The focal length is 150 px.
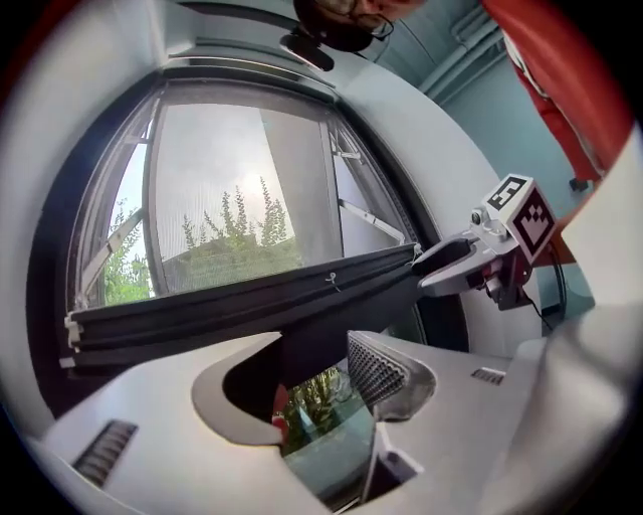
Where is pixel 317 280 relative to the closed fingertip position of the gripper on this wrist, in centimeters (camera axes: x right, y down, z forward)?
(-1.1, -2.5, 8.1)

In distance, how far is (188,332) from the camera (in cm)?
11.8

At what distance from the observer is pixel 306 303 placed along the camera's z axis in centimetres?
17.5

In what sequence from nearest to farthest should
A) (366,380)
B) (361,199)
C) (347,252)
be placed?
(366,380)
(361,199)
(347,252)

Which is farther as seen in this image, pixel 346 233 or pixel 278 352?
pixel 346 233

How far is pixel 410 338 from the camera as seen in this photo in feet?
1.53

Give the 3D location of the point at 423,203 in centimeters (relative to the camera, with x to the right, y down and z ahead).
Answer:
(30.1, -15.7, 38.1)

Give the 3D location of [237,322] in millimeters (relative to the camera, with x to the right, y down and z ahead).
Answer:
(-83, 66, 136)

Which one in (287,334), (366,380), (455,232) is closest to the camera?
(366,380)

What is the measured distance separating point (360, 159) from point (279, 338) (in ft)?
1.97

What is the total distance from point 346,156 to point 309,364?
680 millimetres

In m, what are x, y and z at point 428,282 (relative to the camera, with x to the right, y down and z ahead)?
(0.130, 0.030, 0.159)

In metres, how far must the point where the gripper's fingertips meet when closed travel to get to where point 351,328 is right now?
0.10

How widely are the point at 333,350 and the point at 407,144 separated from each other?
1.925ft

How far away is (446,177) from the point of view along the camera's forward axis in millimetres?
319

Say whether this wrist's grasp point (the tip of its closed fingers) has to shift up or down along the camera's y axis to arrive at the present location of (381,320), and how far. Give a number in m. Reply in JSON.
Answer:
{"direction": "down", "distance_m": 0.052}

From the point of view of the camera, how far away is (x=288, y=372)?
14.9 centimetres

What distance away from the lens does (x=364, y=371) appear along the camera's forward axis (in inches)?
3.66

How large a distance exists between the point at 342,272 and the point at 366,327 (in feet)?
0.31

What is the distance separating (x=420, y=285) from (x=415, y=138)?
0.48 meters

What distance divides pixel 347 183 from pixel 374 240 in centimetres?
26.7

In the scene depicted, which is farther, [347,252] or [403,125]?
[347,252]

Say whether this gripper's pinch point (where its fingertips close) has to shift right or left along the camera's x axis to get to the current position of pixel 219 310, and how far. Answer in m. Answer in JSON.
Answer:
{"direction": "left", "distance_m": 0.106}

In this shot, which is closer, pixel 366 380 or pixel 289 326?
pixel 366 380

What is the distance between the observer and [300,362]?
0.15 m

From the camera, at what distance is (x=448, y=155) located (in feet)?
0.97

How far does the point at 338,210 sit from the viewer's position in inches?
24.51
